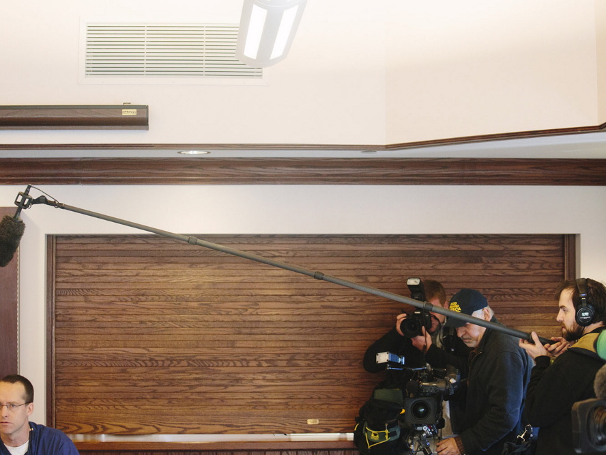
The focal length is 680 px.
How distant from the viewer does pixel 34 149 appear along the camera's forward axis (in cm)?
363

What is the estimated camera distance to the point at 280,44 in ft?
7.76

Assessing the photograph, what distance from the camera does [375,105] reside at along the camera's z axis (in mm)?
3638

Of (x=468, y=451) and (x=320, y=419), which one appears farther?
(x=320, y=419)

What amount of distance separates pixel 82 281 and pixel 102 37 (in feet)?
4.90

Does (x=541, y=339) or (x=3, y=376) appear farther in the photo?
(x=3, y=376)

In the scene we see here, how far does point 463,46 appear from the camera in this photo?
133 inches

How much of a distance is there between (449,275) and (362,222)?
2.12ft

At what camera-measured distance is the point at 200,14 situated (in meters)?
3.60

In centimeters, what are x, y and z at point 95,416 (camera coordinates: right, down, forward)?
(-126, 115, 414)

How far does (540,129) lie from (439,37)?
69 cm

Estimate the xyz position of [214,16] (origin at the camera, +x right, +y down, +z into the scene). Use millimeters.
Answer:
(-467, -1115, 3606)

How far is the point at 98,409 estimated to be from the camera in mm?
4141

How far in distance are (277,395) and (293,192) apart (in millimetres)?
1243

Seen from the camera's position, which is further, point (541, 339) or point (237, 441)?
point (237, 441)

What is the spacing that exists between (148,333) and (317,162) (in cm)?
147

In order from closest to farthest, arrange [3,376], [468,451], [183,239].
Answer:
1. [183,239]
2. [468,451]
3. [3,376]

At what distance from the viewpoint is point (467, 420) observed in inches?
136

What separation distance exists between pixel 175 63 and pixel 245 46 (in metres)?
1.35

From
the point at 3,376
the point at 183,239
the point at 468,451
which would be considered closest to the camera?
the point at 183,239

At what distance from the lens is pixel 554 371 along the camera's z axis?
260 cm

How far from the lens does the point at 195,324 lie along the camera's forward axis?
4176 mm

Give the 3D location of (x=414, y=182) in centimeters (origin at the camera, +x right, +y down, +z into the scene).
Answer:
(68, -27, 416)
